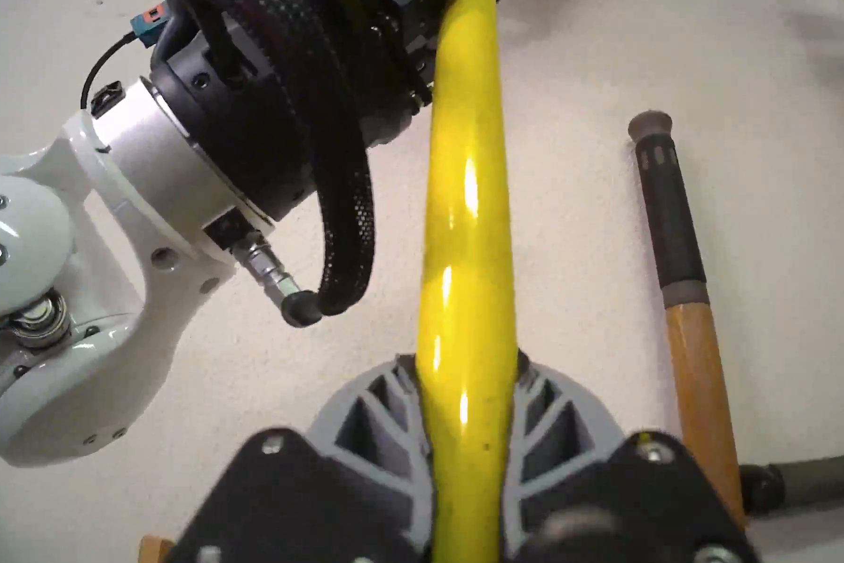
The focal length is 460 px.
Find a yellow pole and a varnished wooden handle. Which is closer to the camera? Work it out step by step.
Yellow pole: at (465, 485), depth ≈ 9.8 cm
Varnished wooden handle: at (704, 407), depth ≈ 29.4 cm
Compare the depths: 9.8 < 29.4
Answer: yellow pole
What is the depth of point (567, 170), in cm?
43.2
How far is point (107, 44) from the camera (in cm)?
53.3
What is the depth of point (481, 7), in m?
0.18
